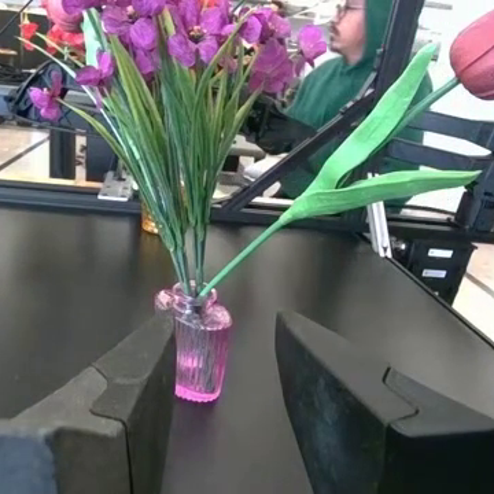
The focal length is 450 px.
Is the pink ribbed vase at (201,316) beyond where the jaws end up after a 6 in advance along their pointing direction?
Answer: yep
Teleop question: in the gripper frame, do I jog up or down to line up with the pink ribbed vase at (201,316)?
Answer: down
